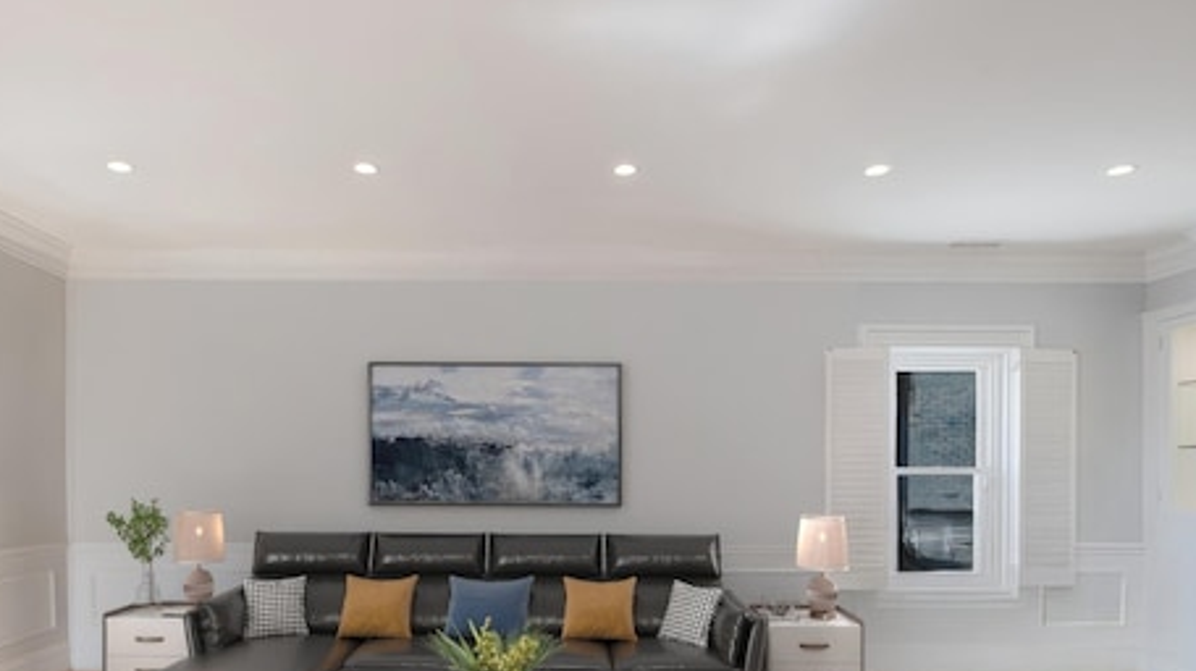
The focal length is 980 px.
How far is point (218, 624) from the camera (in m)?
5.38
